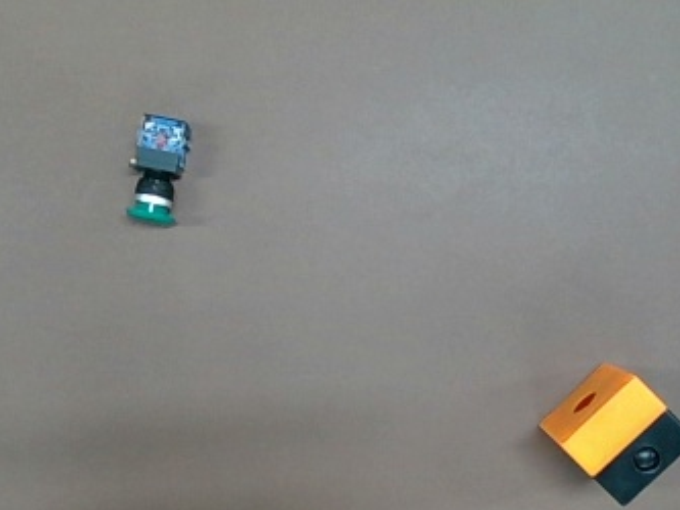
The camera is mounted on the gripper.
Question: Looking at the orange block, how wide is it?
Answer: roughly 71 mm

